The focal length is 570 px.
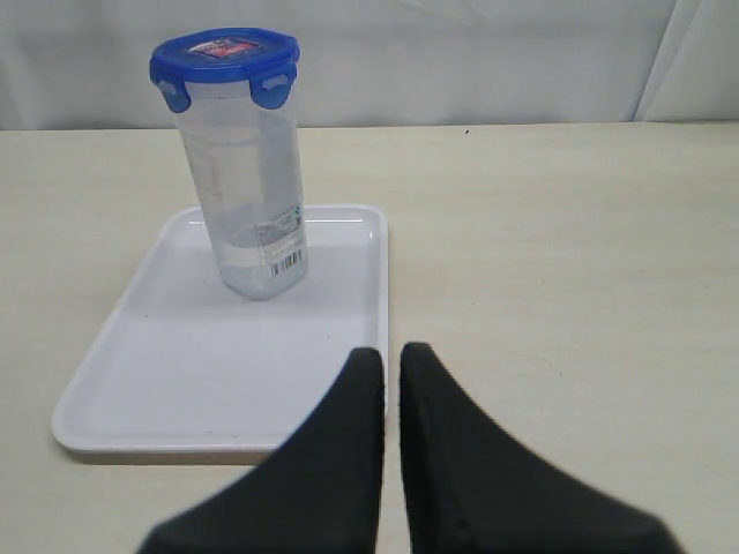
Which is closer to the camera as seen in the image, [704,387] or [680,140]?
[704,387]

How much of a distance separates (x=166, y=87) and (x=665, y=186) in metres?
0.484

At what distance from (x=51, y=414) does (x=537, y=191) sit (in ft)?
1.489

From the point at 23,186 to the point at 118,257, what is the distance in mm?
195

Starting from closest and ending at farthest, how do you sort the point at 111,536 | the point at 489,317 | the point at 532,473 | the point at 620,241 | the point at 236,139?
the point at 532,473, the point at 111,536, the point at 236,139, the point at 489,317, the point at 620,241

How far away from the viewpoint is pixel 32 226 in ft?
1.727

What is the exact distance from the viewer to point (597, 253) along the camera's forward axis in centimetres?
48.1

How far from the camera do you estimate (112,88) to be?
27.84 inches

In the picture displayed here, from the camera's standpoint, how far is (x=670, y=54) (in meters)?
0.657

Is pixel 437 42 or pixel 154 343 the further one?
pixel 437 42

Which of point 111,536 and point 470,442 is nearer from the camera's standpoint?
point 470,442

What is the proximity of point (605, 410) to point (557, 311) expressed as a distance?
3.60 inches

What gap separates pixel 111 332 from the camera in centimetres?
40.2

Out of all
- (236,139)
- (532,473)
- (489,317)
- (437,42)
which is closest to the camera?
(532,473)

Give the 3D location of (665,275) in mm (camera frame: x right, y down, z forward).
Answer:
(236, 17, 455)

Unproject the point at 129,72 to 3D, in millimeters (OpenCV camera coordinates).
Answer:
(-288, -220, 694)

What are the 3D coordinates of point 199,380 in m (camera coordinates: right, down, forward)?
(-0.110, 0.082, 0.372)

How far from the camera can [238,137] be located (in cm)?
34.6

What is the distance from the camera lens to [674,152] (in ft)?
2.103

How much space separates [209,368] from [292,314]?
0.238ft

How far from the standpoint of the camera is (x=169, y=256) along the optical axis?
48.4 cm

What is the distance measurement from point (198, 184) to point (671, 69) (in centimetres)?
57.0

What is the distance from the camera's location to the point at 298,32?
0.658 m
